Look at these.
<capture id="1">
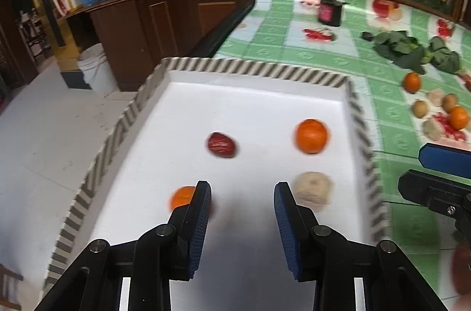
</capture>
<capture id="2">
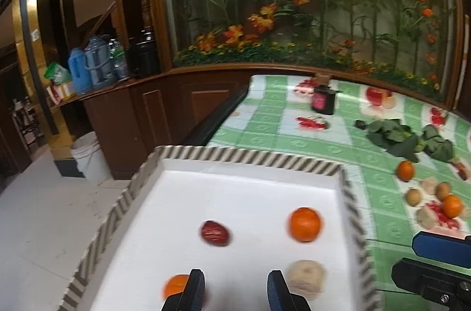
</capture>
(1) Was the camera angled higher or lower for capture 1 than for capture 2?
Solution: lower
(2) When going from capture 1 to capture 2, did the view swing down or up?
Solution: up
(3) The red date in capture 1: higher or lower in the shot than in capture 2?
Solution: higher
